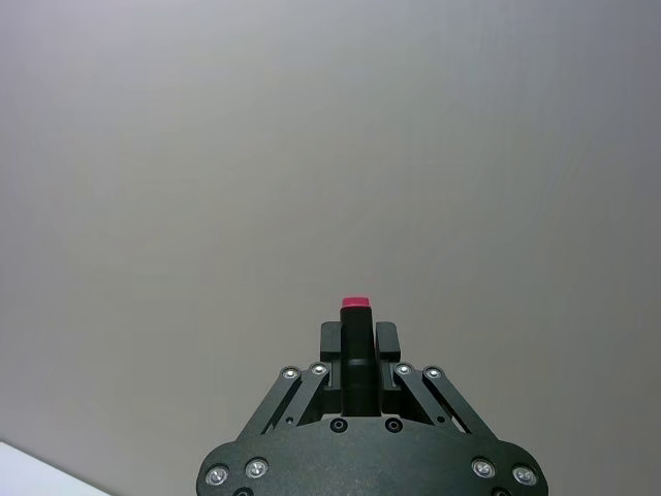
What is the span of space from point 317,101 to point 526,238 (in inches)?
7.63

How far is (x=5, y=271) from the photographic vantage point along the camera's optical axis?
51.5 centimetres

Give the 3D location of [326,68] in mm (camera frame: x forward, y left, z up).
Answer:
(330, 5, 146)

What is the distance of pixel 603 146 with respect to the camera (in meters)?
0.26

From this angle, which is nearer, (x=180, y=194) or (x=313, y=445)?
(x=313, y=445)

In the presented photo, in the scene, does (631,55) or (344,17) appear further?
(344,17)

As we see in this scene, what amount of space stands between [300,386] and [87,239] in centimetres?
41.4

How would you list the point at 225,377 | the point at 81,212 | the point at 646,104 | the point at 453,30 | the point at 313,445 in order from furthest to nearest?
the point at 81,212, the point at 225,377, the point at 453,30, the point at 646,104, the point at 313,445

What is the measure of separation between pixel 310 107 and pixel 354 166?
64mm

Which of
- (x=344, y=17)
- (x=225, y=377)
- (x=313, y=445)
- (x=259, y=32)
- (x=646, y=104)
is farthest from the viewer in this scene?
(x=225, y=377)

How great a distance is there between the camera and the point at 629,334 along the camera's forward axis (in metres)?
0.26

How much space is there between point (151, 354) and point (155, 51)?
12.23 inches

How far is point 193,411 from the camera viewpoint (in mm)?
413

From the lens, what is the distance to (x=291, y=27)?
1.110 feet

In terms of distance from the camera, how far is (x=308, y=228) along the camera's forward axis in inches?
13.70

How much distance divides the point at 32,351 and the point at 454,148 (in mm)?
554

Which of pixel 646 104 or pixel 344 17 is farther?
pixel 344 17

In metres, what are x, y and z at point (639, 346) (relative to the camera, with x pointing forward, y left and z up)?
(0.259, -0.198, -0.064)

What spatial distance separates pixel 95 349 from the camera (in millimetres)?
464

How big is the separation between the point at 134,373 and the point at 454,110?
41.6cm

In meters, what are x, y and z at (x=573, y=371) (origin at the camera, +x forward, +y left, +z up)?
(0.275, -0.165, -0.085)

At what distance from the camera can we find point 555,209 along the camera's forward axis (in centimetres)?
27.3

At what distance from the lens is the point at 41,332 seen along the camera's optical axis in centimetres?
49.9
